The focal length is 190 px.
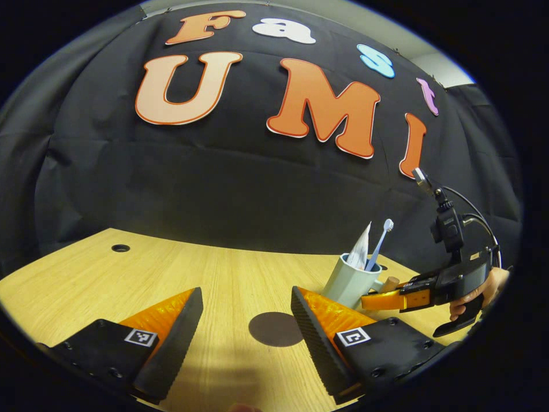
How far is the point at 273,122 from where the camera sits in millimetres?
452

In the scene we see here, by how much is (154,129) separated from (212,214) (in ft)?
1.097

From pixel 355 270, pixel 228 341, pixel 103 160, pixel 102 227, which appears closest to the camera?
pixel 228 341

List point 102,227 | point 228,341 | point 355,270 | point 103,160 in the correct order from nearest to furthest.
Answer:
point 228,341, point 355,270, point 103,160, point 102,227

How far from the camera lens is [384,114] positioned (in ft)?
1.612

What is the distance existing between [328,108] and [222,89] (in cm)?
31.0

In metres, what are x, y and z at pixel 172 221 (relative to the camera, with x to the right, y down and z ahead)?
(-0.300, 0.053, 0.481)

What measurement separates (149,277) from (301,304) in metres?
0.312

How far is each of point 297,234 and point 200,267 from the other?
0.315 metres

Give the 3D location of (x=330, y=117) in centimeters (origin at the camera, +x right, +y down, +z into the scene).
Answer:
(17.7, -29.6, 46.8)

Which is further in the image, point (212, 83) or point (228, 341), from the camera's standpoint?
point (212, 83)

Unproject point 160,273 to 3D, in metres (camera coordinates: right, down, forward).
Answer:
(-0.226, 0.158, 0.294)

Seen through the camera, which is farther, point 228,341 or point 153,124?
point 153,124

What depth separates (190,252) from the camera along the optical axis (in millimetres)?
444

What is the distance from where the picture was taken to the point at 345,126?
48.6 centimetres

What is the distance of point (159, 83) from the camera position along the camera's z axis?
33.7 cm

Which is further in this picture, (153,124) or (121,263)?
(153,124)

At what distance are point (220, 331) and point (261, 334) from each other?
0.057m

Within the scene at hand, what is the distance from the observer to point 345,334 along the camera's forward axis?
6.9 cm

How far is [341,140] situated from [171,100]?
51.4 centimetres

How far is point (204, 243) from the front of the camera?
51.9 centimetres

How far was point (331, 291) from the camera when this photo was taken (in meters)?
0.267

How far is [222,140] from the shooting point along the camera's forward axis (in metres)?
0.446
